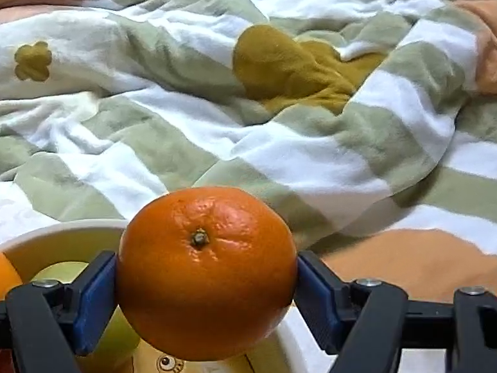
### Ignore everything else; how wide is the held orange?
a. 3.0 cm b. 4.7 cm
b

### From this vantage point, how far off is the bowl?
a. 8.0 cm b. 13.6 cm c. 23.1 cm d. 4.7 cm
c

